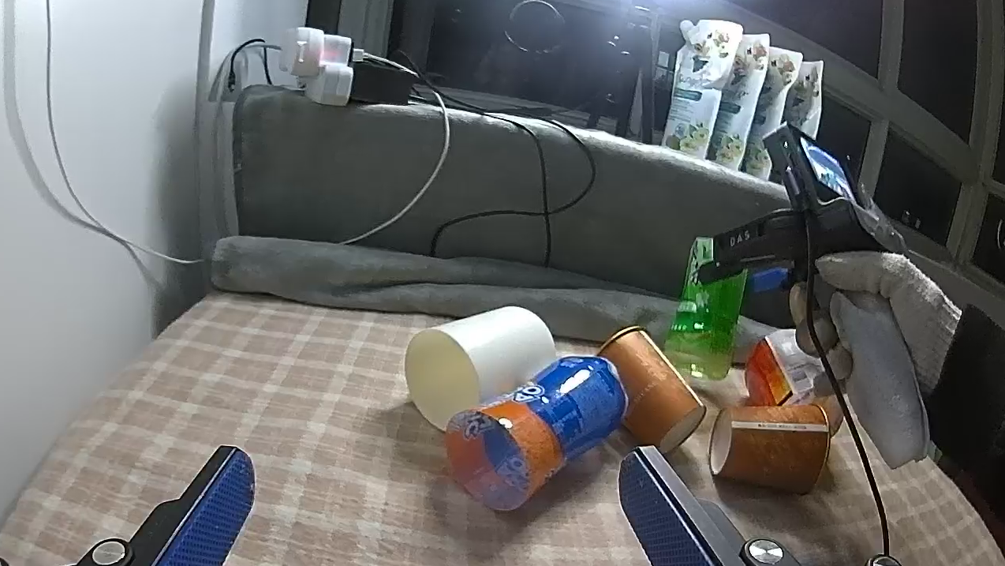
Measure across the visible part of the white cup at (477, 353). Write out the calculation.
True size ≈ 10.7 cm
Opposite edges: (410, 392), (539, 319)
Size in the image = √((539 − 410)² + (392 − 319)²) = 148 px
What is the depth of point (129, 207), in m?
0.378
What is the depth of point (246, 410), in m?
0.316
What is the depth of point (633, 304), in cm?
46.3
